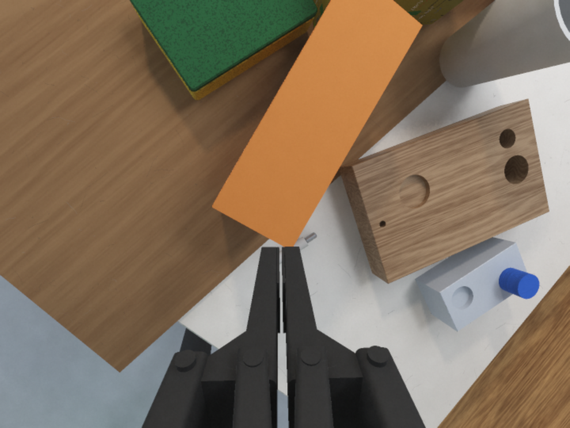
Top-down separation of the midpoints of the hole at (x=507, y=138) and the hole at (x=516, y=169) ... 2.9 cm
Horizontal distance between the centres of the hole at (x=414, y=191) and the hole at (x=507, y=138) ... 9.7 cm
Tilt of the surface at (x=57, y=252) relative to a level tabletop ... 0 degrees
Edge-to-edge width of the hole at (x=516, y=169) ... 2.5 cm
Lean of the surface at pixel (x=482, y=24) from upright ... 6 degrees
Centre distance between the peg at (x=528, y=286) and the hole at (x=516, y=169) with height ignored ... 9.8 cm
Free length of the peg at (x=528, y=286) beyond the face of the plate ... 1.8 cm
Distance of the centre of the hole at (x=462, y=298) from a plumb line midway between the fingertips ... 19.4 cm
